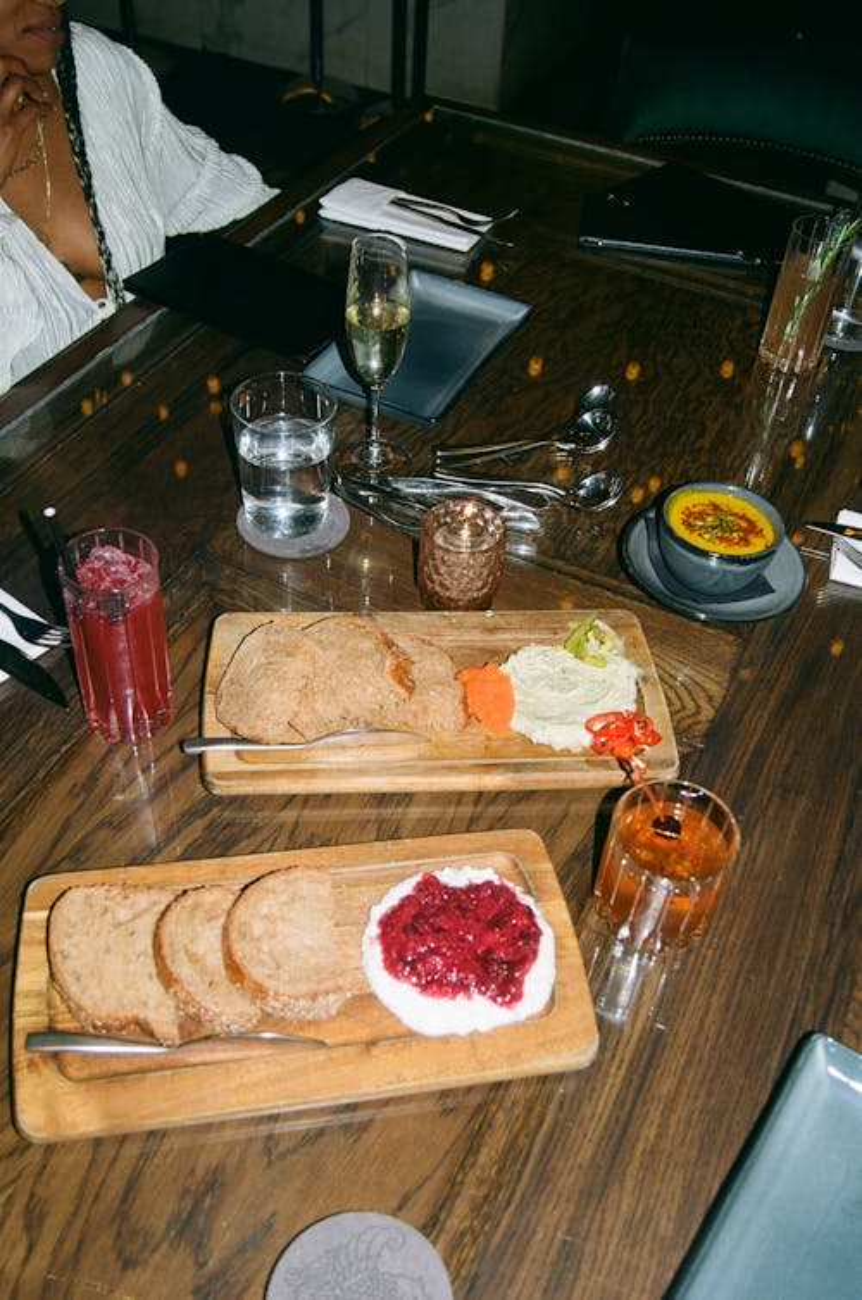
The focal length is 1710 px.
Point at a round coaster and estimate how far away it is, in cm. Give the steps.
Position in the image: (359, 1262)
Endpoints: (276, 1262), (440, 1261)
Apparent size = √((440 - 276)² + (1262 - 1261)²) = 164 px
Real size ≈ 9.2 cm
Distance = focal length · real size / apparent size = 1710 · 9.2 / 164 = 95.9 cm
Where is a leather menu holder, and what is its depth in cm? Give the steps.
Position in the image: (688, 219)
Endpoints: (581, 211), (788, 226)
Apparent size = √((788 - 581)² + (226 - 211)²) = 208 px
Real size ≈ 21.0 cm
Distance = focal length · real size / apparent size = 1710 · 21.0 / 208 = 172.6 cm
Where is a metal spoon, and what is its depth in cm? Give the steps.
Position in the image: (550, 492)
Endpoints: (435, 475), (621, 493)
Apparent size = √((621 - 435)² + (493 - 475)²) = 187 px
Real size ≈ 15.4 cm
Distance = focal length · real size / apparent size = 1710 · 15.4 / 187 = 140.8 cm
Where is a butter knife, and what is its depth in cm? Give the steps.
Position in the image: (145, 1050)
Endpoints: (24, 1043), (324, 1040)
Apparent size = √((324 - 24)² + (1043 - 1040)²) = 300 px
Real size ≈ 17.8 cm
Distance = focal length · real size / apparent size = 1710 · 17.8 / 300 = 101.5 cm
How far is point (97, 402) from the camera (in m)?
1.443
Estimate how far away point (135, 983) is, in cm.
104.0
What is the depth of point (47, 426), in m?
1.414
